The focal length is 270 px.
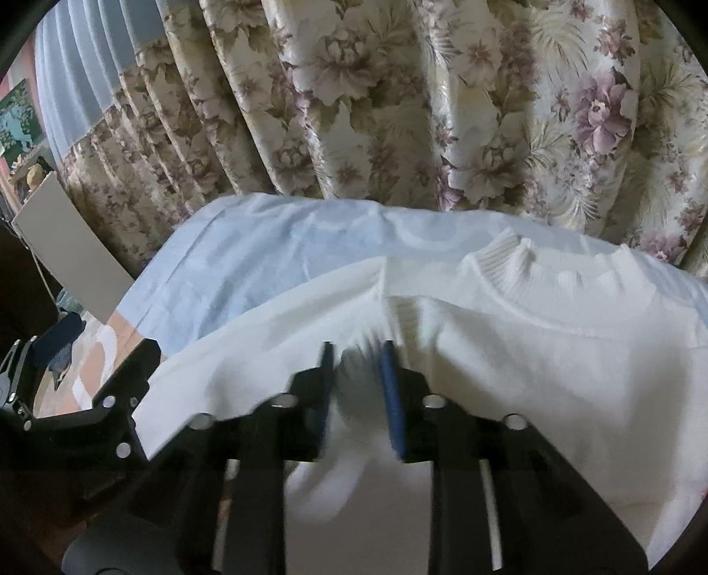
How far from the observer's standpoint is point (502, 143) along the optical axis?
35.7 cm

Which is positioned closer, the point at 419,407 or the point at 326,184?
the point at 419,407

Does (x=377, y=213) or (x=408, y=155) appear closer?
(x=377, y=213)

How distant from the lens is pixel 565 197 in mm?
312

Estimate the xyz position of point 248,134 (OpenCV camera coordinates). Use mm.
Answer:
(-226, -317, 489)

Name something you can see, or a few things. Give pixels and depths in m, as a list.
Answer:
- white knit sweater [553,354]: 0.141 m
- ribbed cuff [407,314]: 0.153 m

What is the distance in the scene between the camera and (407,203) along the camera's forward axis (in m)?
0.563

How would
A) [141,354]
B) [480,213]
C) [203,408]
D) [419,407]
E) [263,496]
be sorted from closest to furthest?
[263,496] → [419,407] → [141,354] → [203,408] → [480,213]

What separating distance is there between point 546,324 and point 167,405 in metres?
0.304

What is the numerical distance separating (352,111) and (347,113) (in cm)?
1.0

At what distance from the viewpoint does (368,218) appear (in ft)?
0.886

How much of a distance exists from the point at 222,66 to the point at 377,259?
51.7 centimetres

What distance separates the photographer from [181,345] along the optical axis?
219 millimetres

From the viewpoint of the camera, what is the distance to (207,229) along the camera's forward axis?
0.322 m

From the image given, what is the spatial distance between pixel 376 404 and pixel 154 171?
3.639 feet

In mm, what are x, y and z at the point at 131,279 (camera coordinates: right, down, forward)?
(-1202, -19, 1108)

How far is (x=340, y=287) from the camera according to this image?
21.0cm

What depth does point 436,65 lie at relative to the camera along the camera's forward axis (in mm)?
273
